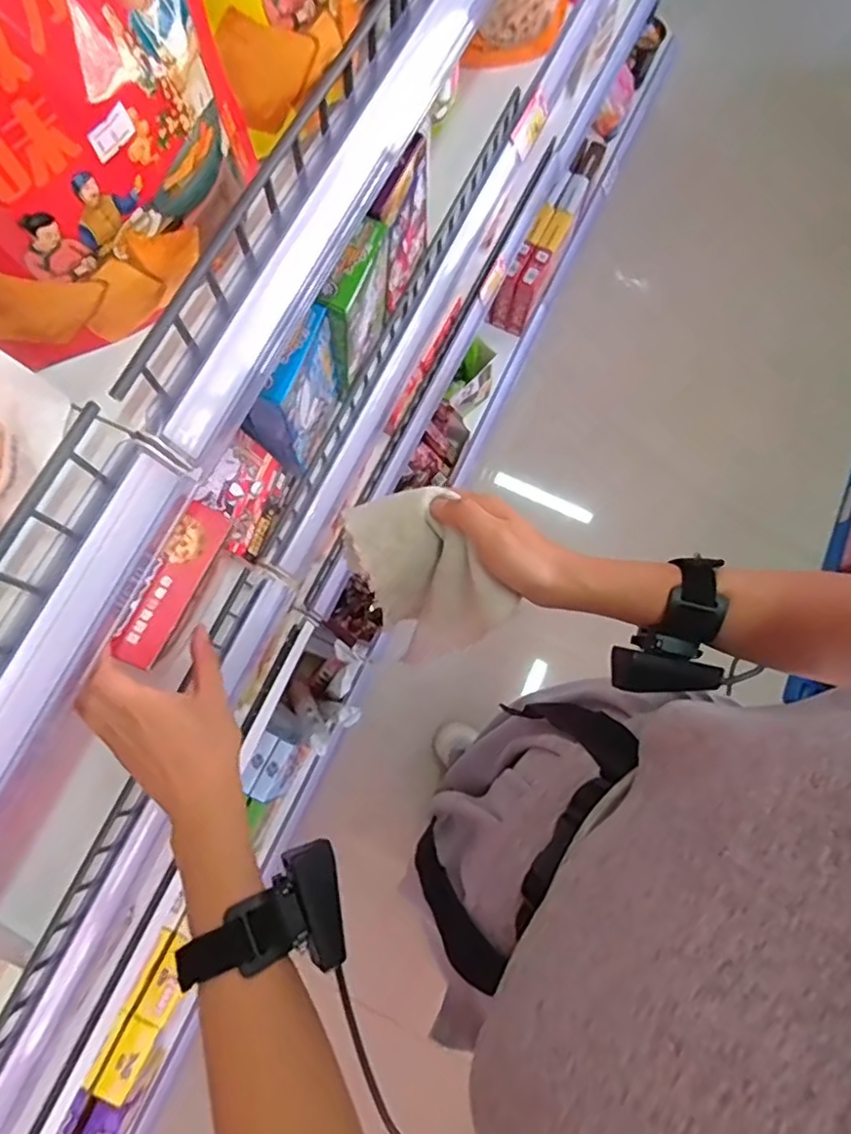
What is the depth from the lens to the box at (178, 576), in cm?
38.6
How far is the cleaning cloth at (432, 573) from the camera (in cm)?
45.3
